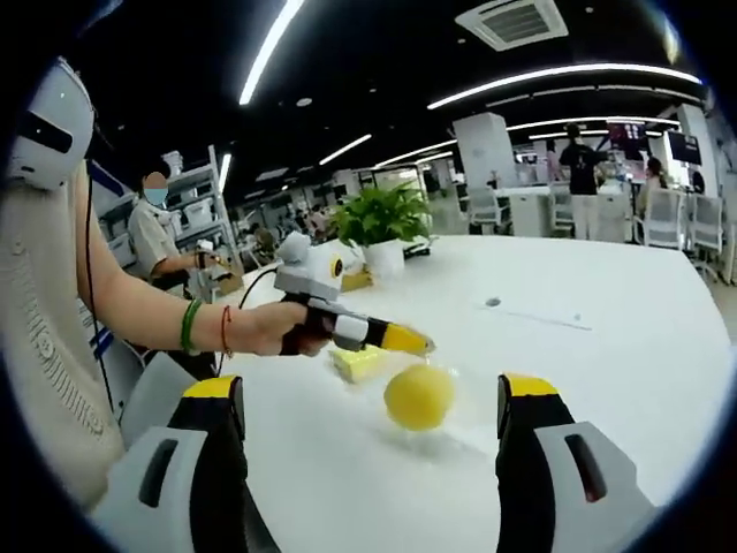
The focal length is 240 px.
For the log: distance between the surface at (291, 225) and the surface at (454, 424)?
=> ~563.1 centimetres
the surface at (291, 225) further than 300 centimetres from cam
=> yes
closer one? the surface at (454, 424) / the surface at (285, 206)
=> the surface at (454, 424)
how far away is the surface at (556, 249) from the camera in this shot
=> ~69.2 centimetres
